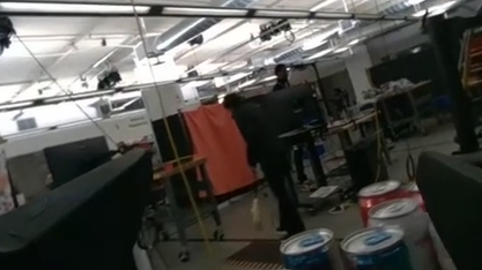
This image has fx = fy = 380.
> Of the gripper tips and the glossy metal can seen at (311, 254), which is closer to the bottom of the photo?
the glossy metal can seen at (311, 254)
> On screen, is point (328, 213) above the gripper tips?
no
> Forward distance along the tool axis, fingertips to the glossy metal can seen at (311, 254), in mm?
164 mm
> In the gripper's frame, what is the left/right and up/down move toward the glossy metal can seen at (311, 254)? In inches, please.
right 1.6 in, then down 7.2 in
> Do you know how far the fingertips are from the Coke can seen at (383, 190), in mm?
411 mm
